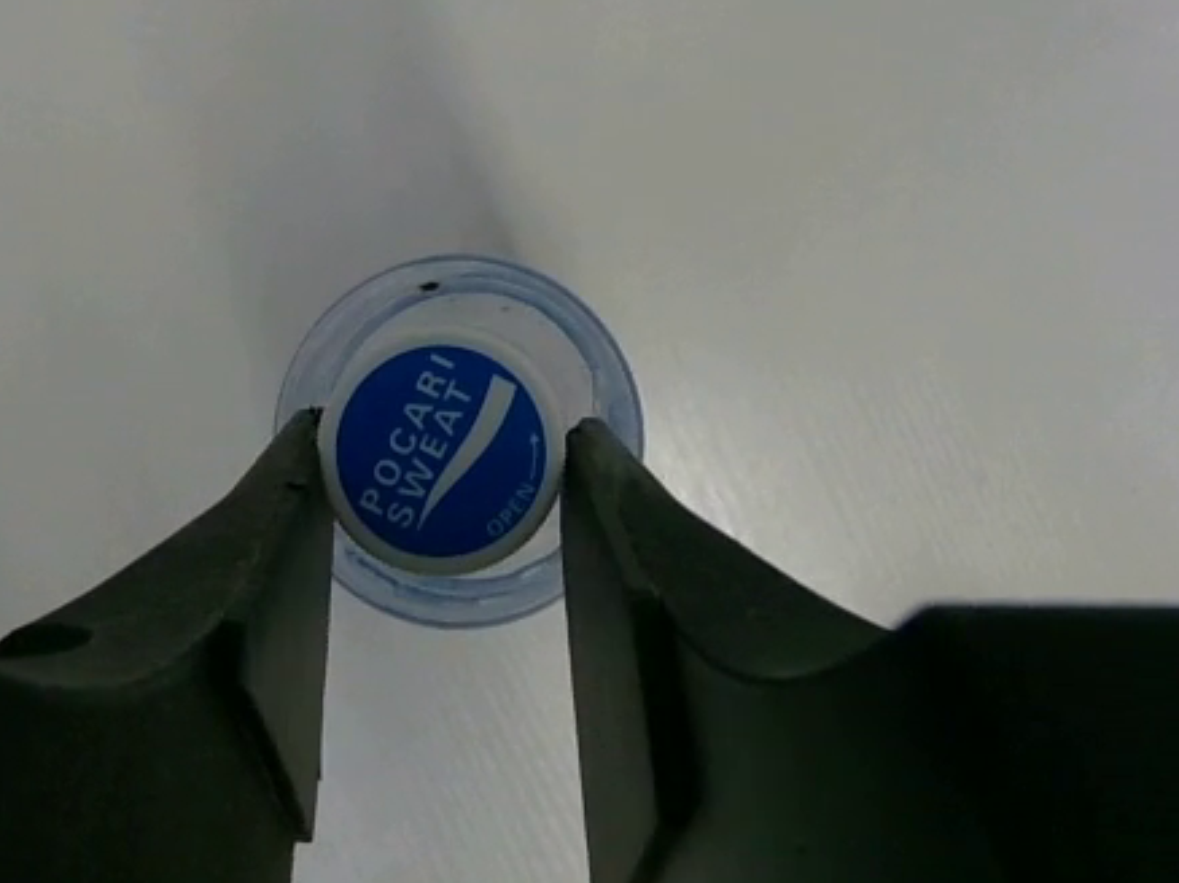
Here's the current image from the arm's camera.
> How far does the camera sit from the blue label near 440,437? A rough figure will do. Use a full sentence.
Measured from the camera, the blue label near 440,437 is 0.13 meters away.
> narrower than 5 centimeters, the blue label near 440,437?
yes
